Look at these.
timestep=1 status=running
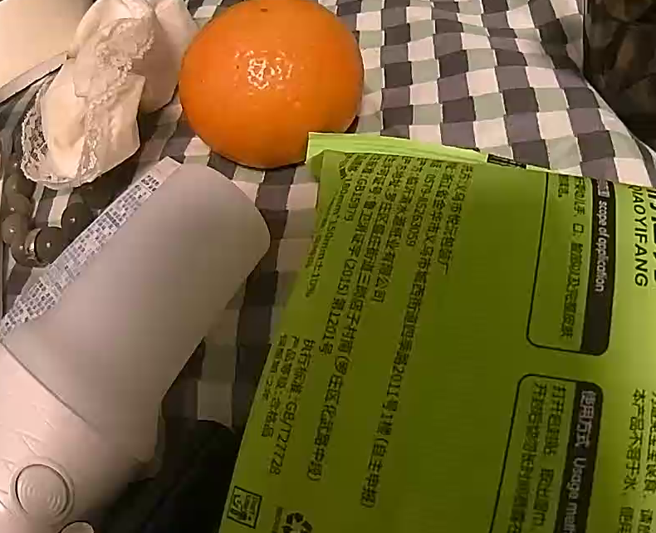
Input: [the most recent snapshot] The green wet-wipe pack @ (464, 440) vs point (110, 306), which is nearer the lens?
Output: the green wet-wipe pack @ (464, 440)
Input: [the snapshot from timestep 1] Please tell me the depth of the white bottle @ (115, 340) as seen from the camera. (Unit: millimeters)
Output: 94 mm
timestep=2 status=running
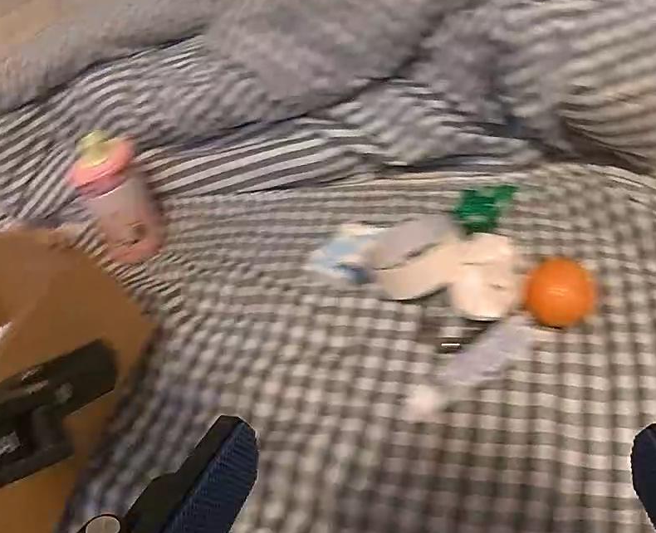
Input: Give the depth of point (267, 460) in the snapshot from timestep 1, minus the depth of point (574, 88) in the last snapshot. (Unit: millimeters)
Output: -321 mm
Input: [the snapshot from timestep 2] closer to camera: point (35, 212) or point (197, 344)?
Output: point (197, 344)
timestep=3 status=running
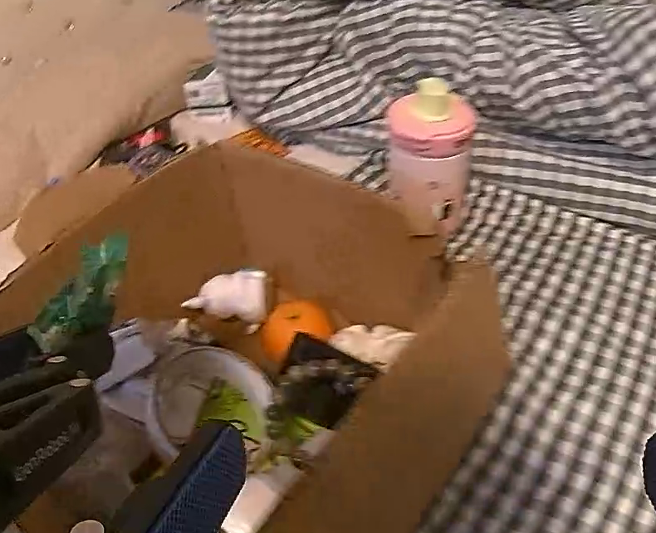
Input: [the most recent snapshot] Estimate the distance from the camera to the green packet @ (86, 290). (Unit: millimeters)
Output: 203 mm
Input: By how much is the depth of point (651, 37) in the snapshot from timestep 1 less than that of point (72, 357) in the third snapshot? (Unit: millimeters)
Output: 78 mm
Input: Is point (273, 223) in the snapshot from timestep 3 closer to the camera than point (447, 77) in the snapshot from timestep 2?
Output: yes
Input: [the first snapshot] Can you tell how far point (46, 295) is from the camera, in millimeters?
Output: 132 mm
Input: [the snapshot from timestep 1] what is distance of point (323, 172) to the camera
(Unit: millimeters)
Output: 106 mm
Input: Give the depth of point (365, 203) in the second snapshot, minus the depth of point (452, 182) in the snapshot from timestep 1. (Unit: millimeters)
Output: 449 mm
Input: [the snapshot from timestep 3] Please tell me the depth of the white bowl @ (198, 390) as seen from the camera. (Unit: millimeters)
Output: 340 mm
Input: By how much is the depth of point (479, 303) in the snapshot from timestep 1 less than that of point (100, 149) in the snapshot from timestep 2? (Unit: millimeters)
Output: 463 mm
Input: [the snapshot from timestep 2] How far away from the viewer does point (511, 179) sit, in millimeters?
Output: 497 mm
